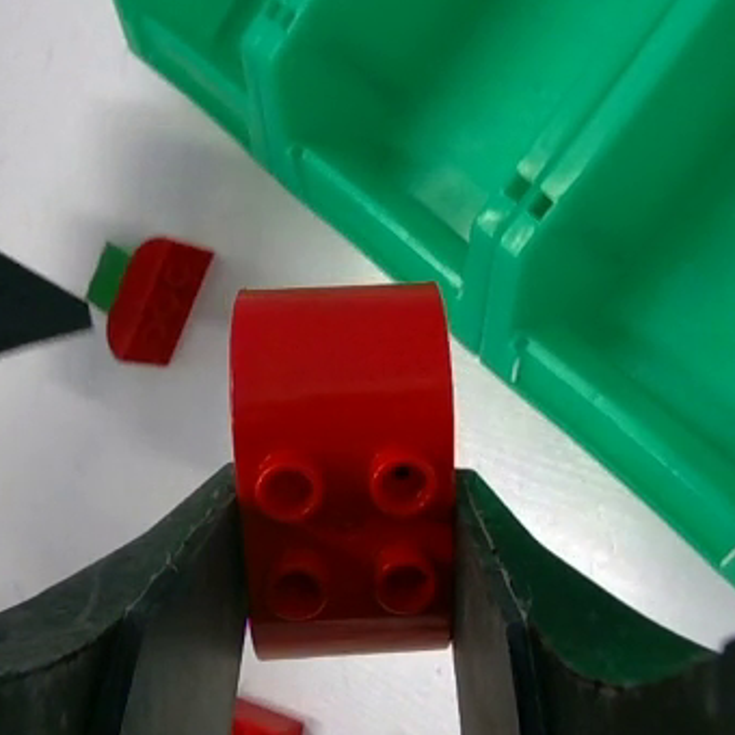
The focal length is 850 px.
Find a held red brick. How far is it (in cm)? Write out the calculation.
Location: (340, 385)
Opposite edges: (335, 288), (353, 651)
Apparent size = √((353 − 335)² + (651 − 288)²) = 363 px
True size ≈ 5.9 cm
Depth = focal length × true size / apparent size = 850 × 5.9 / 363 = 13.8 cm
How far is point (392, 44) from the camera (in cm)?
32.3
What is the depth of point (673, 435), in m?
0.263
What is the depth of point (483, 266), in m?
0.260
